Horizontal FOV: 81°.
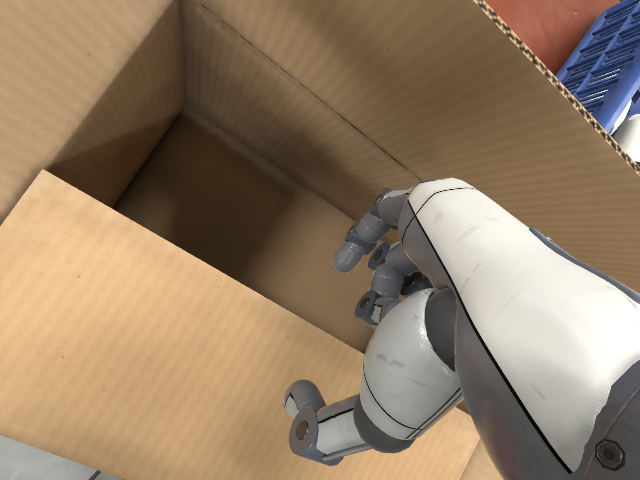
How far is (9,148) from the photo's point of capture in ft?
0.64

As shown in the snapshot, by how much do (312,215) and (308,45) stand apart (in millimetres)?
298

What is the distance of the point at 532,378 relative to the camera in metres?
0.07

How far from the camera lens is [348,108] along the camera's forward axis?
0.825 ft

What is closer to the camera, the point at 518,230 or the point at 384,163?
the point at 518,230

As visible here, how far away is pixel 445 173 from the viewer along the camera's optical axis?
260 millimetres

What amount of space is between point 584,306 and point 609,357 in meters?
0.01

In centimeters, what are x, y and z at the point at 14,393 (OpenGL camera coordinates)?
(-17.0, -8.5, -20.8)

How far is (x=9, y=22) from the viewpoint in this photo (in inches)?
6.97

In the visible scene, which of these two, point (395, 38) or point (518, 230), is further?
point (395, 38)

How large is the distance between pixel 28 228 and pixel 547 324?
24.6cm

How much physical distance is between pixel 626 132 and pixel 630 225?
59.9 centimetres

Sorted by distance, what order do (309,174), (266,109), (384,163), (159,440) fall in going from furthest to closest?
(309,174), (266,109), (384,163), (159,440)

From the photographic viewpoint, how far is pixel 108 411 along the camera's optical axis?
22.3 cm

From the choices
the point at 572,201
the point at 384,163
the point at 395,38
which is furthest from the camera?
the point at 384,163

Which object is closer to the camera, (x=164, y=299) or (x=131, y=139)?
(x=164, y=299)

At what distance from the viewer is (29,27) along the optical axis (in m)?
0.18

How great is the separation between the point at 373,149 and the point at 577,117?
0.481 feet

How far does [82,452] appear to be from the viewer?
0.722 ft

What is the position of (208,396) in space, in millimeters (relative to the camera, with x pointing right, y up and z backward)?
(-72, -101, -241)

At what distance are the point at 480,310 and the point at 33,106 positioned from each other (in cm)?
23.5

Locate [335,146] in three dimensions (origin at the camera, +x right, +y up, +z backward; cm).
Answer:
(1.3, 8.0, -32.2)

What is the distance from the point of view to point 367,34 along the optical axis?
18.0cm
